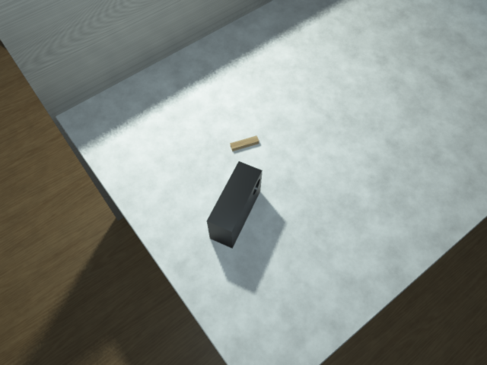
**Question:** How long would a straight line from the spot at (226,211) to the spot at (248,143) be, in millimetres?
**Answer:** 272

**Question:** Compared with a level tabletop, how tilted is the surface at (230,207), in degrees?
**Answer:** 0

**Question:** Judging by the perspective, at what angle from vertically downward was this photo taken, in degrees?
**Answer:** 28

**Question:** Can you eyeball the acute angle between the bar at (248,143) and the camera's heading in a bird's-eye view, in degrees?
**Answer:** 70

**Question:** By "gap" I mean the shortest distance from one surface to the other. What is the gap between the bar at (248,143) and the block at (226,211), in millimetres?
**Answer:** 99

